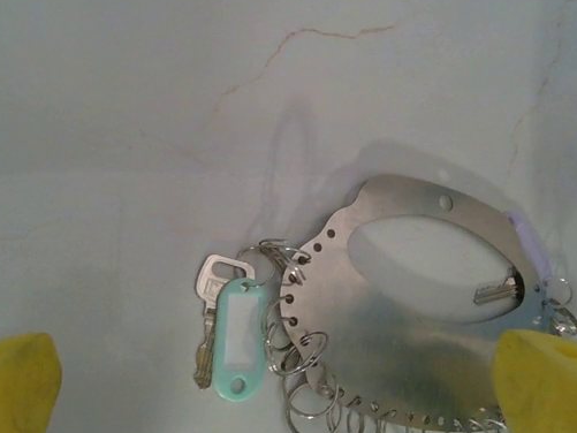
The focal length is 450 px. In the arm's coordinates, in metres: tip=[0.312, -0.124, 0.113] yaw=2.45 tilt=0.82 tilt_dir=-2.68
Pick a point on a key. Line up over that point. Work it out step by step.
Key: at (210, 283)
Spot straight below the gripper: (177, 337)
Gap right in the picture: about 0.013 m
Gap up in the picture: about 0.022 m
Picture right, in the arm's axes = (cos(yaw), sin(yaw)) = (cos(2.45), sin(2.45)) = (-0.770, 0.638)
Picture up, in the arm's axes = (-sin(yaw), cos(yaw)) = (-0.638, -0.770)
Move = gap right * picture right + gap up * picture up = 0.013 * (-0.770, 0.638) + 0.022 * (-0.638, -0.770) = (-0.024, -0.009) m
New position = tip + move = (0.312, -0.124) + (-0.024, -0.009) = (0.288, -0.133) m
Length of the move = sqrt((-0.024)^2 + (-0.009)^2) = 0.026 m
Lined up to begin with (within 0.02 m)? 0.026 >= 0.02, so no
